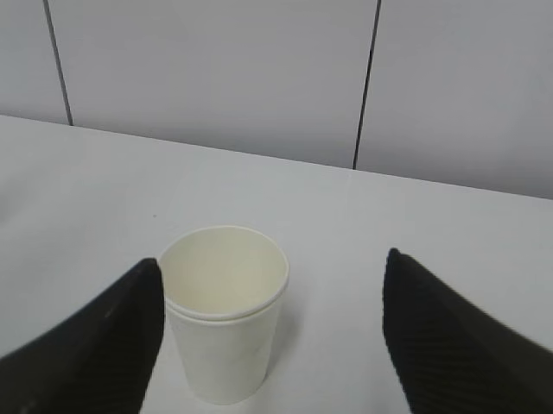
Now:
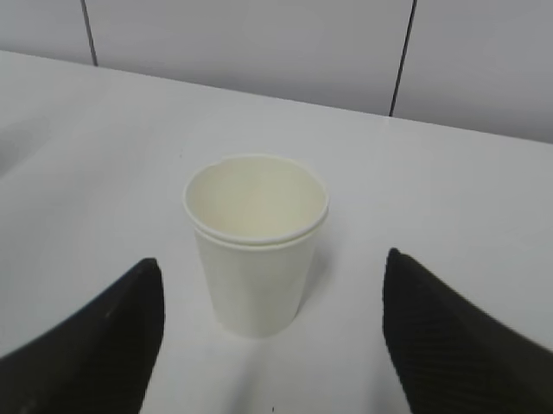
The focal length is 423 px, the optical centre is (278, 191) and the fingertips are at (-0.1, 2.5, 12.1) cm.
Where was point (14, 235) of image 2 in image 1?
out of view
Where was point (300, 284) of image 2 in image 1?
[267, 349]
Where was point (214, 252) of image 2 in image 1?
[187, 329]
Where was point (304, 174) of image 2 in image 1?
[268, 245]
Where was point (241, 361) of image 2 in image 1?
out of view
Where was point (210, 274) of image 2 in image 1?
[184, 347]
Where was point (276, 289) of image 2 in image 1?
[244, 357]
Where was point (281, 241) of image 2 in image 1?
[247, 314]
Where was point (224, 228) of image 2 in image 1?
[195, 304]
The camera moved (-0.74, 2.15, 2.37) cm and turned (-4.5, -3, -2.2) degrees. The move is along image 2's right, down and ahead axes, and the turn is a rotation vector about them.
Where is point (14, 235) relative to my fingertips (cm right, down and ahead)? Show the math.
In image 1: out of view, so can't triangulate
Depth by eye ≈ 31.1 cm
Right of the camera ≈ -19.2 cm
Down from the camera ≈ 3.2 cm
From the fingertips = (right, down, depth) − fingertips = (-19.2, 3.2, 31.1) − (-0.1, 2.5, 12.1) = (-19.1, 0.7, 19.0) cm
If I closed now, would that point be between the fingertips? no
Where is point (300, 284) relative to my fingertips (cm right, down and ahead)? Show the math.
In image 1: (267, 349)
Lens distortion: small
Corrected for the turn = (267, 349) rotated by (4.5, 3, 2.2) degrees = (284, 312)
Disparity in y = 312 − 284 = 28 px
Pixels from centre = 312 − 191 = 121 px
Depth = (focal length × move down − pixels from centre × move ahead) / disparity = (423 × 2.15 − 121 × 2.37) / 28 = (909.45 − 286.77) / 28 = 622.68 / 28 = 22.2 cm
Right of the camera = (x − centre x) × depth / focal length = (300 − 278) × 22.2 / 423 = 1.2 cm
Down from the camera = (y − centre y) × depth / focal length = (284 − 191) × 22.2 / 423 = 4.9 cm
From the fingertips = (right, down, depth) − fingertips = (1.2, 4.9, 22.2) − (-0.1, 2.5, 12.1) = (1.3, 2.4, 10.1) cm
If I closed now, would that point be between the fingertips? no
